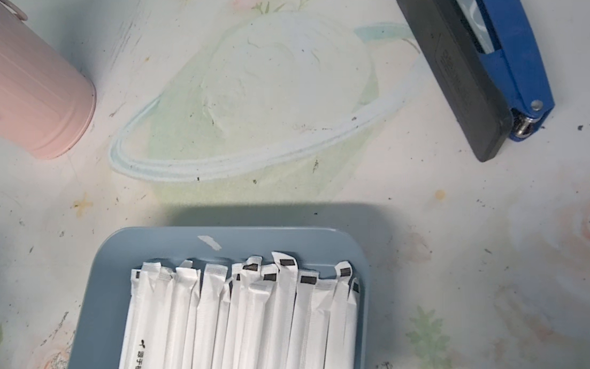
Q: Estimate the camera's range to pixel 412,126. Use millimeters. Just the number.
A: 257
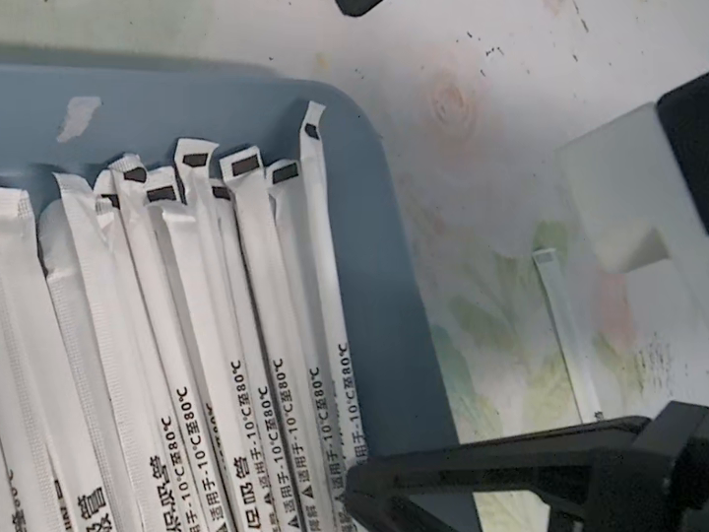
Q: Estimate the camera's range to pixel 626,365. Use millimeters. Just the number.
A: 435
